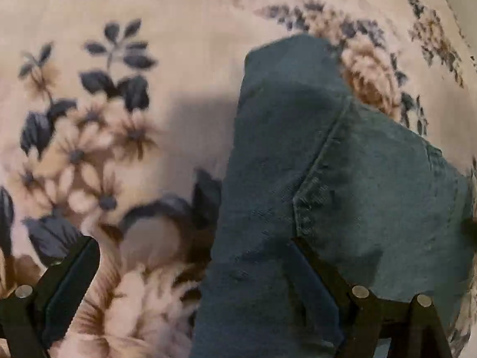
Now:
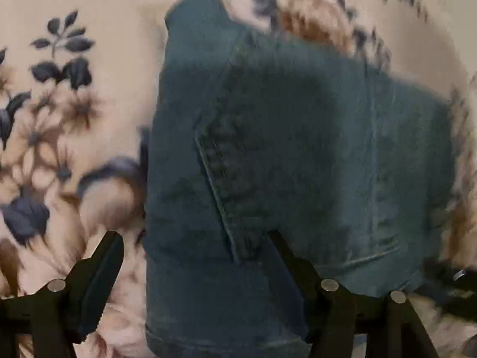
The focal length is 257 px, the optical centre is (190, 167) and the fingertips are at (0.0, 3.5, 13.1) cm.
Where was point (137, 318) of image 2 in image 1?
[159, 354]
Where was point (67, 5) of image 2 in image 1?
[127, 11]
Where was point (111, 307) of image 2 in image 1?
[135, 341]
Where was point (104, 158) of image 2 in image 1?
[155, 194]
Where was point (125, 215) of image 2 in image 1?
[168, 257]
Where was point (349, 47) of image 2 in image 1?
[396, 115]
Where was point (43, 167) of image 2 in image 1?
[84, 190]
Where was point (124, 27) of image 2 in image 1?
[190, 53]
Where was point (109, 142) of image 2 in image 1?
[162, 178]
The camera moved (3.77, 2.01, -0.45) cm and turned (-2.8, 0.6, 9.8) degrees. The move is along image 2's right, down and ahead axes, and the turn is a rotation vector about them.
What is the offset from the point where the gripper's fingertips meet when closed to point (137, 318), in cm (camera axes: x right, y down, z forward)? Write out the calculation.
Match in image 1: (159, 354)
Lens distortion: too large to triangulate
Estimated depth ≈ 15.9 cm
Right of the camera ≈ -3.8 cm
Down from the camera ≈ 10.9 cm
Offset = (right, down, depth) − fingertips = (-3.8, 10.9, 15.9) − (0.0, 3.5, 13.1) = (-3.8, 7.4, 2.8) cm
Between the fingers? no
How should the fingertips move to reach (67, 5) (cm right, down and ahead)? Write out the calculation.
Match in image 1: (127, 11)
Lens distortion: too large to triangulate
Estimated depth ≈ 18.3 cm
Right of the camera ≈ -11.5 cm
Down from the camera ≈ -15.0 cm
Offset = (right, down, depth) − fingertips = (-11.5, -15.0, 18.3) − (0.0, 3.5, 13.1) = (-11.5, -18.5, 5.2) cm
Between the fingers? no
